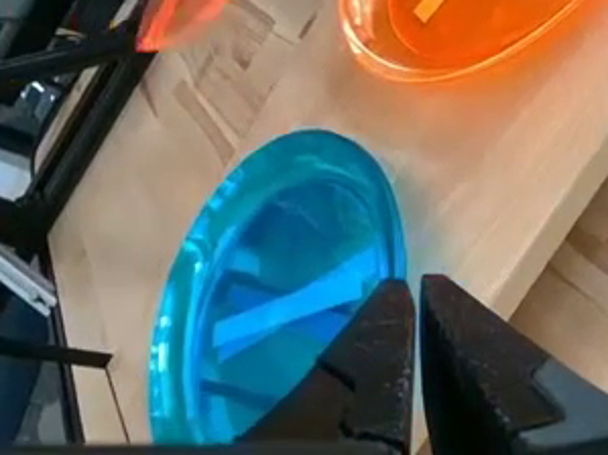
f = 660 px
### Can you tell how far the spot at (206, 94) is from the camera? Round it.
Maybe 53 cm.

### Can you tell how far the spot at (308, 409) is from the camera? Round it.
Maybe 6 cm.

### Can you tell how far the spot at (568, 90) is from the camera? Round it.
Maybe 21 cm.

### Can you tell how far the spot at (267, 15) is from the camera? Round it.
Maybe 50 cm.

